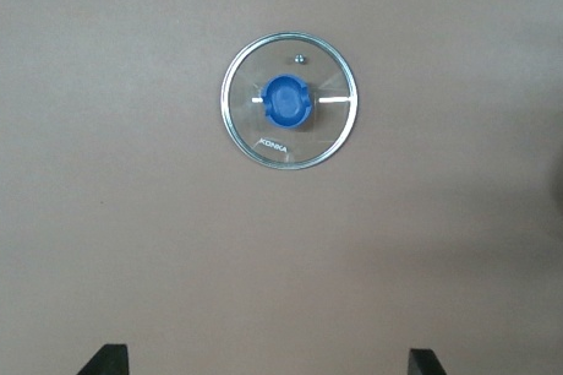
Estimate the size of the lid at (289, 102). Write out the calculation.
Physical span ~ 17.1 cm
Edge pixels: (289, 32), (289, 168)
Apparent span = 168 - 32 = 136 px
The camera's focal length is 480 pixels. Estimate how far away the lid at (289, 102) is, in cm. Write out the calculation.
Distance = focal length * physical span / apparent span = 480 * 17.1 / 136 = 60.4 cm
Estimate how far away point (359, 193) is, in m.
0.624
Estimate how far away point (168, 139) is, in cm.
62.1
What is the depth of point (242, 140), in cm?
61.7
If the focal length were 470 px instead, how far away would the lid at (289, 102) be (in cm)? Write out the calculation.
Distance = focal length * physical span / apparent span = 470 * 17.1 / 136 = 59.1 cm
